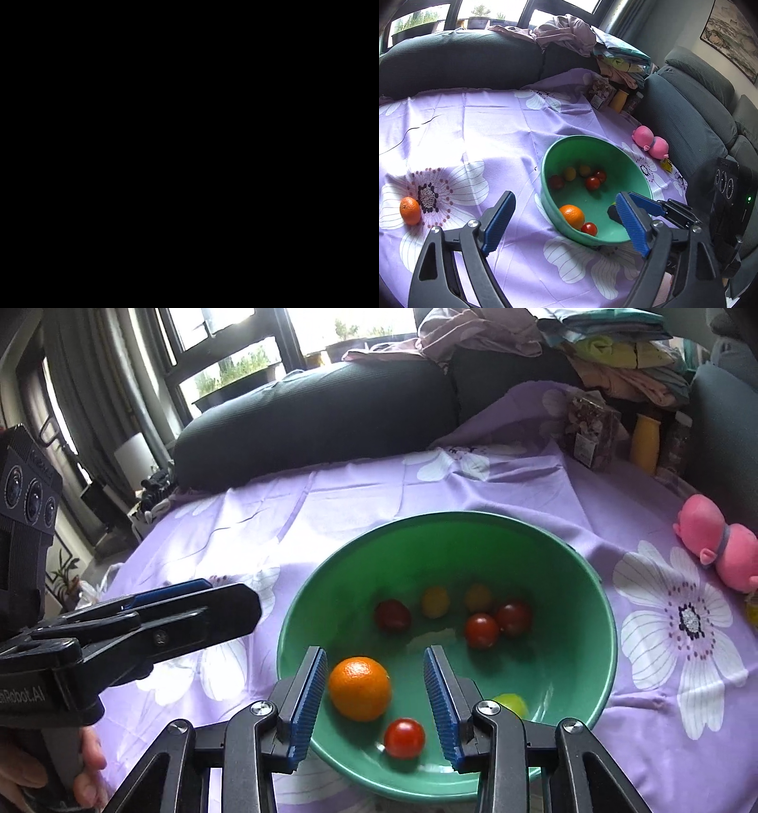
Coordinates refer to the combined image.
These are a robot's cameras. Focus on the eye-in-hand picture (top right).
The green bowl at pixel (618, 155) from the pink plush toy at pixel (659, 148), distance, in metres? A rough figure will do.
0.34m
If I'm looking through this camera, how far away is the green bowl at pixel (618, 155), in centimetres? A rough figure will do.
30cm
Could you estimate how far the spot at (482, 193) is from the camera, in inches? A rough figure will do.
8in
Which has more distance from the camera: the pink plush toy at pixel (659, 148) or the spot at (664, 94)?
the spot at (664, 94)
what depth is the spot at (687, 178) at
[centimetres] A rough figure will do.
52cm
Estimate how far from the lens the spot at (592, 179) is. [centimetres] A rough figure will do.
28cm
